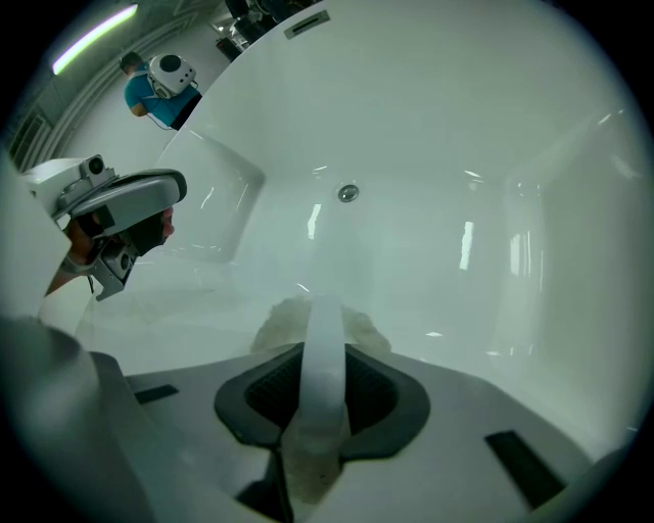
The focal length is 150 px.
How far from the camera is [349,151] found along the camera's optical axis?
409 millimetres

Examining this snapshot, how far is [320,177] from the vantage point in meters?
0.517

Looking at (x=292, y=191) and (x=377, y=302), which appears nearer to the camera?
(x=377, y=302)

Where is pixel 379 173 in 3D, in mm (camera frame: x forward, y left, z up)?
(420, -160, 295)

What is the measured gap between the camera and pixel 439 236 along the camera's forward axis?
317mm

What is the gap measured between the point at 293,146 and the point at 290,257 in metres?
0.402

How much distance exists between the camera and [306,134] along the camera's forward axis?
1.316ft

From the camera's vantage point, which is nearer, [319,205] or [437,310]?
[437,310]

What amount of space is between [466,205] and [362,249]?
298 millimetres

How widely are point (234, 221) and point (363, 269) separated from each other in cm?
60.8

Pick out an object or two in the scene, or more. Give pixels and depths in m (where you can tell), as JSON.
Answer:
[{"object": "rag", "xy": [282, 326]}, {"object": "tub", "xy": [429, 154], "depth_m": 0.311}]

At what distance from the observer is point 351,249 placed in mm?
405

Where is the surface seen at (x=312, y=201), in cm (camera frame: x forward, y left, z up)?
(50.5, 5.4, 23.0)

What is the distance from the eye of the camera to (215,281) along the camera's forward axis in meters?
0.572

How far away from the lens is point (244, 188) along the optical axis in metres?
0.637

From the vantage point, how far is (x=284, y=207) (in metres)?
0.551

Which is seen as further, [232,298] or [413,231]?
[232,298]

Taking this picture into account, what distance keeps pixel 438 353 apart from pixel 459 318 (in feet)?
0.289
